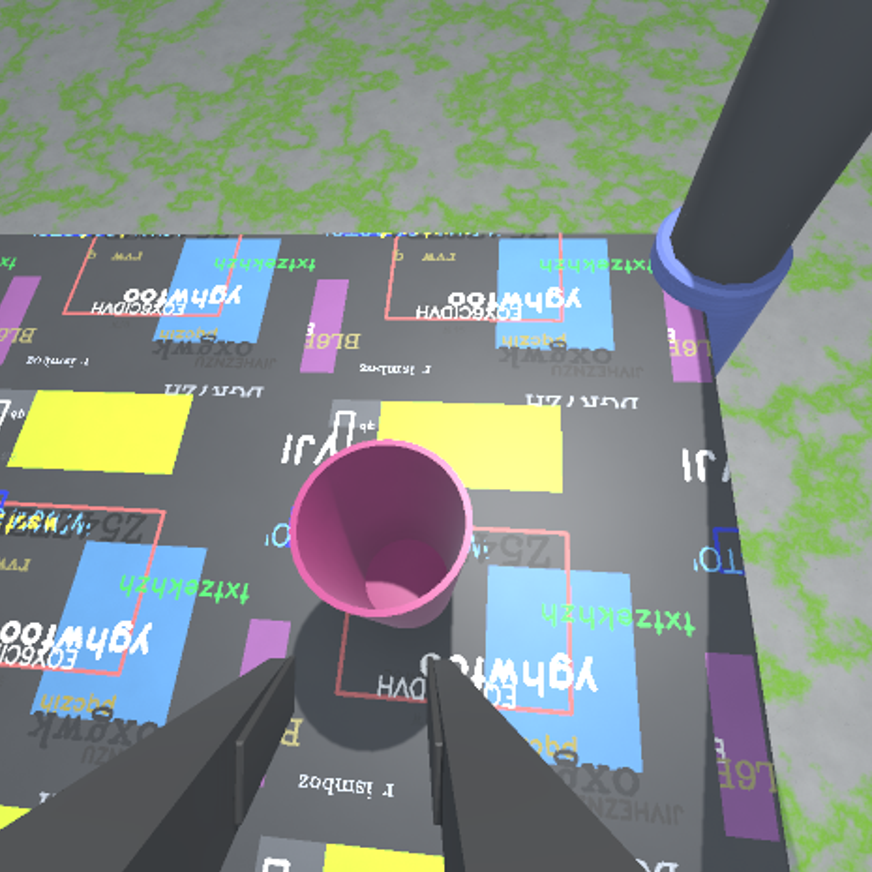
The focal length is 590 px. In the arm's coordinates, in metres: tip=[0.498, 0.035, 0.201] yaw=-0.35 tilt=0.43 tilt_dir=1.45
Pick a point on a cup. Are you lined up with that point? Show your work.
Cup: at (383, 531)
Going straight down, the gripper lands at: (428, 708)
Gap right in the picture ≈ -0.024 m
Gap up in the picture ≈ 0.091 m
Picture right, in the arm's axes = (cos(yaw), sin(yaw)) = (cos(-0.35), sin(-0.35)) = (0.939, -0.343)
Picture up, in the arm's axes = (-sin(yaw), cos(yaw)) = (0.343, 0.939)
Move = gap right * picture right + gap up * picture up = -0.024 * (0.939, -0.343) + 0.091 * (0.343, 0.939) = (0.009, 0.094) m
New position = tip + move = (0.498, 0.035) + (0.009, 0.094) = (0.507, 0.129) m
Length of the move = sqrt(0.009^2 + 0.094^2) = 0.094 m
Lined up (within 0.02 m)? 0.094 >= 0.02, so no
